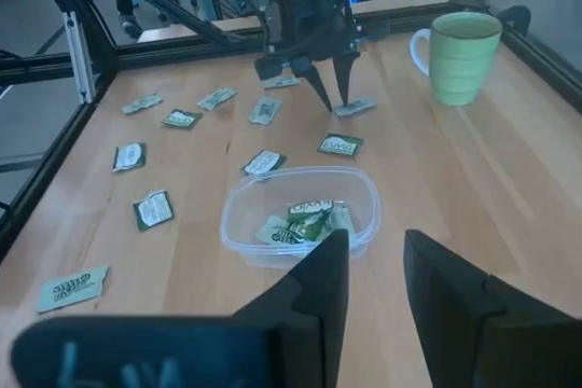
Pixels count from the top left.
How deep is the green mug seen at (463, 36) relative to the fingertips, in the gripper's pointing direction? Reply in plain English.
In the gripper's forward direction, the gap from the tips to the green mug seen at (463, 36) measures 14.9 in.
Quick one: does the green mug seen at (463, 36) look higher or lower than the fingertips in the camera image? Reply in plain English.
The green mug seen at (463, 36) is higher in the camera image.
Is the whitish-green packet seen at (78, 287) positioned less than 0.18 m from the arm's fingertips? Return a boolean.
false
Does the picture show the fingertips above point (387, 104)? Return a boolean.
False.
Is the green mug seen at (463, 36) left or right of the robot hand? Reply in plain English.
To center on the green mug seen at (463, 36), the arm must translate right.
